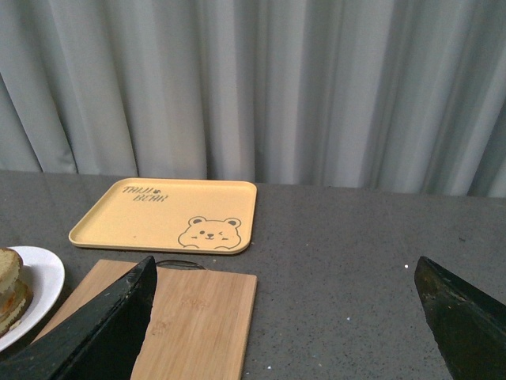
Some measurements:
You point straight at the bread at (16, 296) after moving 0.312 m to the left and 0.245 m down.
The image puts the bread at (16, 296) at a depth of 0.400 m.
